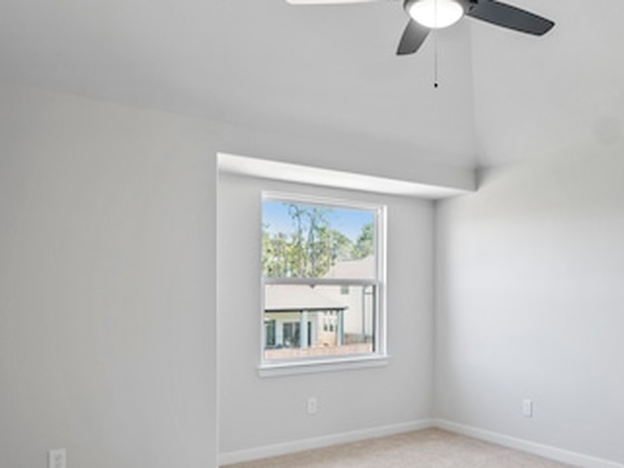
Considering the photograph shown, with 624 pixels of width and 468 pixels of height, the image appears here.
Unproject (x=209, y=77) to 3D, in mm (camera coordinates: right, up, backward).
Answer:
(-539, 867, -3803)

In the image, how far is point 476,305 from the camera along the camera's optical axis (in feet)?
16.4

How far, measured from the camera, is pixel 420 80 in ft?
13.8

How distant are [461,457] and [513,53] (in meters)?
2.83

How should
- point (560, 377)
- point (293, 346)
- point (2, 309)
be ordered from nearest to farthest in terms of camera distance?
point (2, 309) < point (560, 377) < point (293, 346)

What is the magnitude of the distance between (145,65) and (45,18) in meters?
0.49

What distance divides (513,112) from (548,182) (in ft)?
1.92

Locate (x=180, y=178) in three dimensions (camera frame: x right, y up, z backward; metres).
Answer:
(-0.74, 0.31, -3.96)

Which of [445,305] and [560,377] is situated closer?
[560,377]

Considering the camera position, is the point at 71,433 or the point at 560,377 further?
the point at 560,377

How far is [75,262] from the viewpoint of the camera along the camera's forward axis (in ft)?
11.9

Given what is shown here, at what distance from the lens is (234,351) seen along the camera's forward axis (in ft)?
15.1

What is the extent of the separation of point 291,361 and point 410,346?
114 centimetres

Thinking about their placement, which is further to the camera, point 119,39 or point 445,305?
point 445,305

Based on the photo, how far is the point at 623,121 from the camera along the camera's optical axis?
3817 mm

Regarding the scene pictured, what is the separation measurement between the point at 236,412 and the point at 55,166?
2021mm

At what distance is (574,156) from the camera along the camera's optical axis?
4.24 meters

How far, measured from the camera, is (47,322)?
354 cm

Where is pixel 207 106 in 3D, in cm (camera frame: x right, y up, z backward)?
(-58, 74, -398)

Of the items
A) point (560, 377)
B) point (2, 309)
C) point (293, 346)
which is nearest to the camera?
point (2, 309)

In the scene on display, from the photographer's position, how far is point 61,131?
12.0 ft

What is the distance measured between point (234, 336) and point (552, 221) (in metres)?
2.47

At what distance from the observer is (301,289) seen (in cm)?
501
